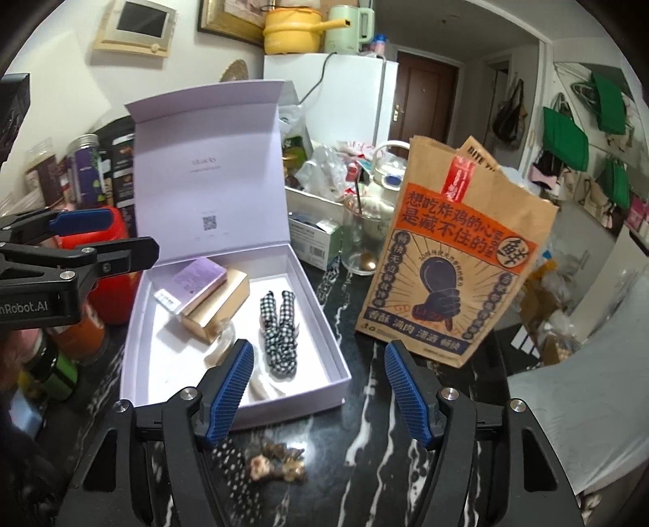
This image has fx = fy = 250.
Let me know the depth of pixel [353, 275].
40.7 centimeters
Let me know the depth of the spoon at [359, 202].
39.0 centimeters
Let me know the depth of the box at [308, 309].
30.6 centimeters
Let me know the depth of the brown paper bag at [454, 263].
21.3 centimeters
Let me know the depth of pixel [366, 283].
39.4 centimeters
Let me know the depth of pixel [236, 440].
19.9 centimeters
